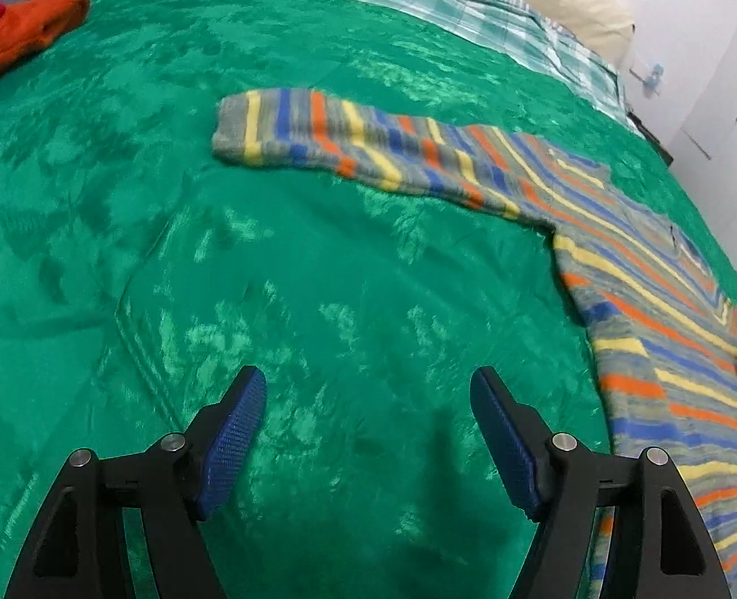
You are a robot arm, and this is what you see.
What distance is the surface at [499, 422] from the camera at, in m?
~0.089 m
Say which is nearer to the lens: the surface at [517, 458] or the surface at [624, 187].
The surface at [517, 458]
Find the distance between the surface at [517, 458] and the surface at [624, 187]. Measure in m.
~0.490 m
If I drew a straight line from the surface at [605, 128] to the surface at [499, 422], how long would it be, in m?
~0.860 m
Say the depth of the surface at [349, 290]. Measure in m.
~0.157 m
